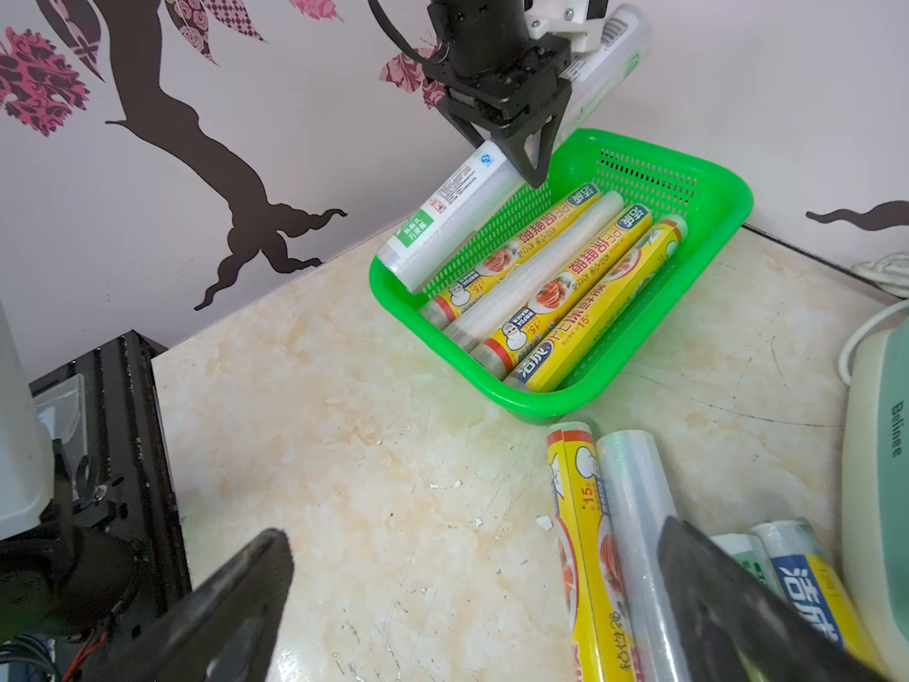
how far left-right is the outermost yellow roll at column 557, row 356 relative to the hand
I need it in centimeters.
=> 7.7 centimeters to the right.
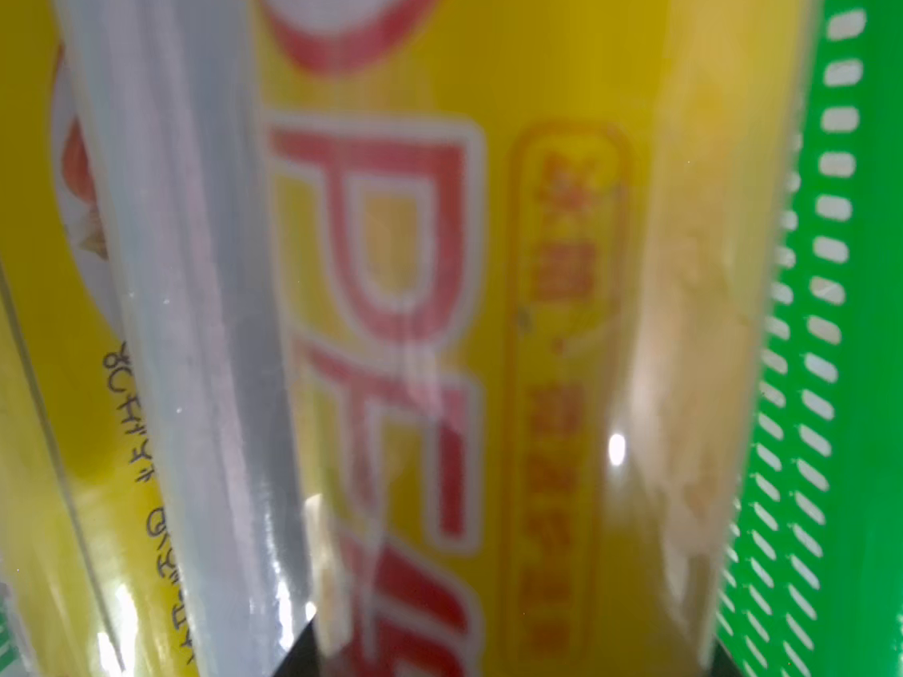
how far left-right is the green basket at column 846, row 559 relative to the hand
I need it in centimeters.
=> 7.0 centimeters to the right.
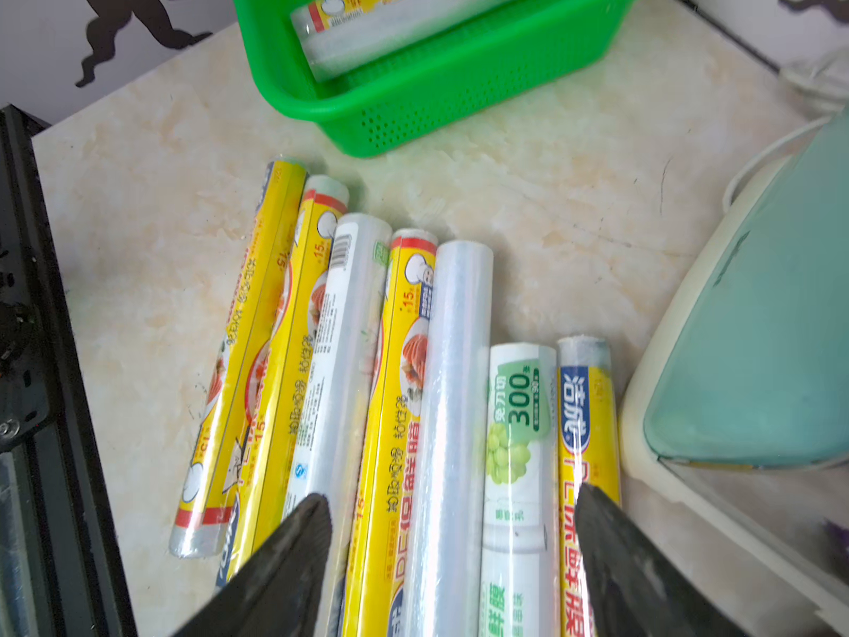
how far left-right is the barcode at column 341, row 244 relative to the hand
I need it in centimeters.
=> 9.1 centimeters to the left.
